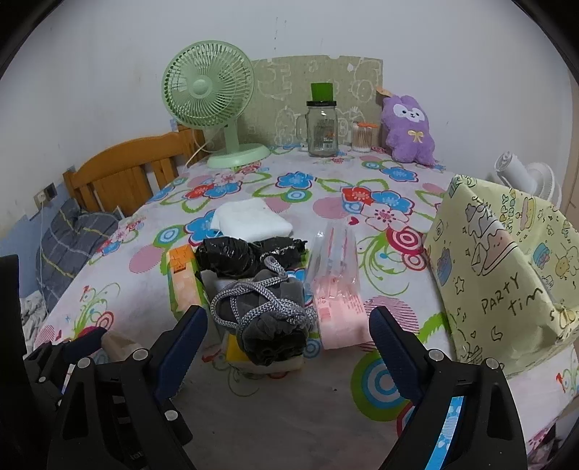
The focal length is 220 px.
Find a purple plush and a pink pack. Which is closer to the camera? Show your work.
Purple plush: pixel (409, 130), depth ≈ 43.7 cm
Pink pack: pixel (338, 293), depth ≈ 17.7 cm
Depths: 17.7 < 43.7
Answer: pink pack
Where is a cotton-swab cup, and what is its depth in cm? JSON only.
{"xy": [364, 137], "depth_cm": 51.5}
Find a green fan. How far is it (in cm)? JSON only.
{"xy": [214, 109], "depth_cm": 39.2}
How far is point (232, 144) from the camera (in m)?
0.534
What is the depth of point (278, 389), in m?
0.132
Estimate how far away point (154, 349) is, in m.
0.070
